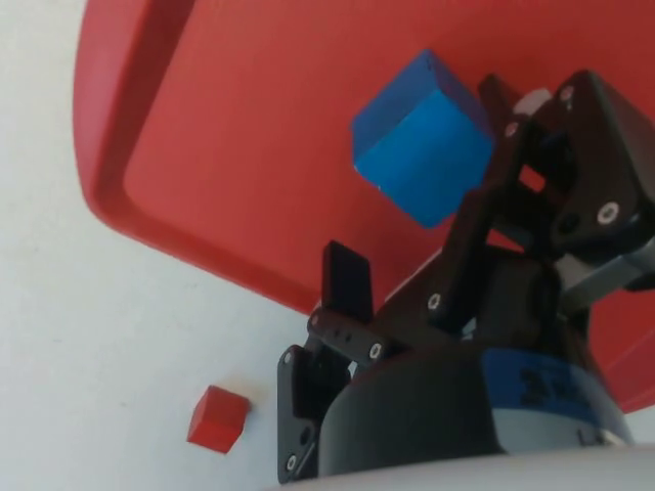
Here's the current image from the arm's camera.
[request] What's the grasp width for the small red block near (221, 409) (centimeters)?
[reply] About 3.6 cm.
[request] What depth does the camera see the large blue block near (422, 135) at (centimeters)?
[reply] About 25.6 cm.
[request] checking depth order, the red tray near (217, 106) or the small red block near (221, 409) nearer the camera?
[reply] The red tray.
